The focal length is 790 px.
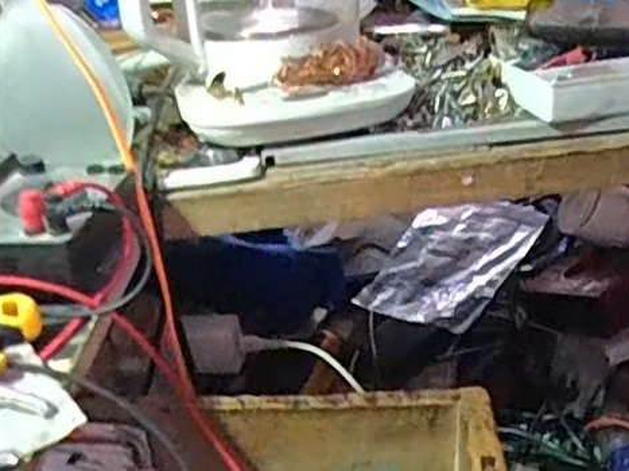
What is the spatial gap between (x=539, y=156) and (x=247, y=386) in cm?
46.9

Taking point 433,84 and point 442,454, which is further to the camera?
point 433,84

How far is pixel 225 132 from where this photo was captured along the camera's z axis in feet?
1.741

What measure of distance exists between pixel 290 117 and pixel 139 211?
116 mm

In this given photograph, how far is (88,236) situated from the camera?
434 millimetres

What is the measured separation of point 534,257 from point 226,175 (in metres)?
0.484

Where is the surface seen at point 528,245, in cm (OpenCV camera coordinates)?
(23.6, 1.1, 86.4)

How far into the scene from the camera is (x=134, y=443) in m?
0.463

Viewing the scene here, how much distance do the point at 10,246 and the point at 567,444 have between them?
1.913 feet

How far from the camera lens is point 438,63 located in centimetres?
61.1

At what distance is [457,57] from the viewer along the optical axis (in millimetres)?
604

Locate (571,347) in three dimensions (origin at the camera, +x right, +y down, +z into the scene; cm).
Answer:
(25.9, 11.3, 78.7)

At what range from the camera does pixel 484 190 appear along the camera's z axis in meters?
0.526

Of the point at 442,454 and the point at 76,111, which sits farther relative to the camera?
the point at 76,111

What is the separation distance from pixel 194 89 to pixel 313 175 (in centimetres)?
12.7

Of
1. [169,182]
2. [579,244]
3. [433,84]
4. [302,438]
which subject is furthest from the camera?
[579,244]

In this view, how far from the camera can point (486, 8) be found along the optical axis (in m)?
0.627

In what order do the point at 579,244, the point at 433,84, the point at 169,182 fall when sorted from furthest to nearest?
the point at 579,244
the point at 433,84
the point at 169,182

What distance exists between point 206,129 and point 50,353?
0.647 feet

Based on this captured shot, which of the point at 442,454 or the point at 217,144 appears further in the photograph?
the point at 217,144

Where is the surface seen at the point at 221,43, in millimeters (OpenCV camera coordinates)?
(-67, -140, 582)

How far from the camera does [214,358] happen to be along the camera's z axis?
1.938ft

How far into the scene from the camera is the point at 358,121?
1.759 ft
